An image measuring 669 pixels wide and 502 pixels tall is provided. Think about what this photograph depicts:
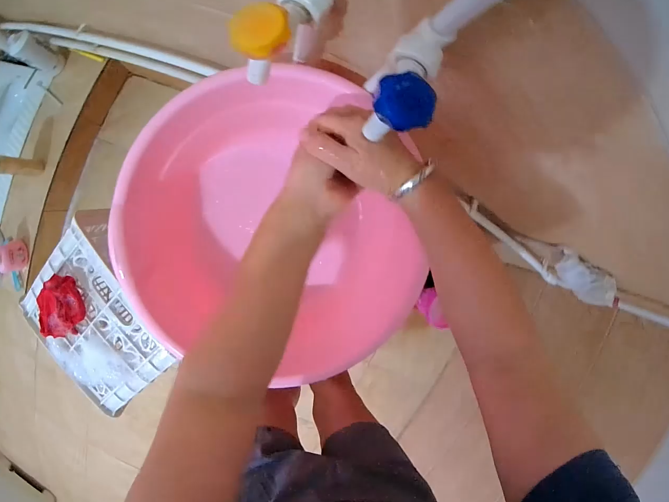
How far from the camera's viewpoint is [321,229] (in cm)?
28.5

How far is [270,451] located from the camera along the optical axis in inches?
17.54

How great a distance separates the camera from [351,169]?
10.63 inches

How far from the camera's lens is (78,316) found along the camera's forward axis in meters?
0.427

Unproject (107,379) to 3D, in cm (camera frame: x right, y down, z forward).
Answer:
(-43.7, 23.8, 47.3)

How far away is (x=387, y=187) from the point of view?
27.5cm

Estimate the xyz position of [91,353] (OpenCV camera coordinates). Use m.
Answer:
(-0.462, 0.184, 0.462)

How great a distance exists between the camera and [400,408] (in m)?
1.191

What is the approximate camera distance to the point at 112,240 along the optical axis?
31.8 cm

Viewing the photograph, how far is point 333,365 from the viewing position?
418 mm

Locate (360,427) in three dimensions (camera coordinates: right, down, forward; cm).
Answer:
(5.1, 32.8, 53.6)

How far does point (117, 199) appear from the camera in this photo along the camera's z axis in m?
0.322
